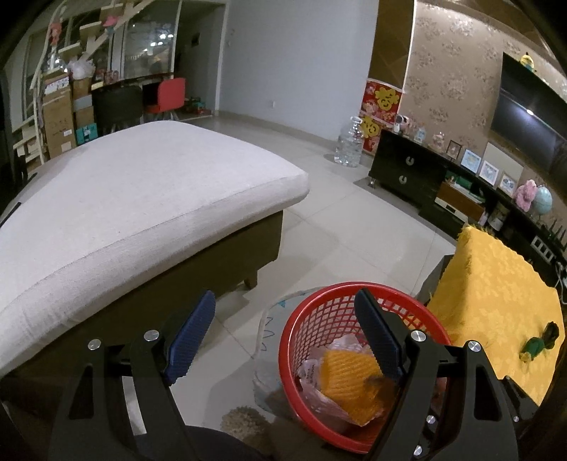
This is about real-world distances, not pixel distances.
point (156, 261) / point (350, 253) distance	0.79 m.
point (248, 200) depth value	0.37 m.
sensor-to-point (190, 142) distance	0.50 m.
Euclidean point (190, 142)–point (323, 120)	1.87 m.
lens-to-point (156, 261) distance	0.27 m.
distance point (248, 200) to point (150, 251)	0.18 m.
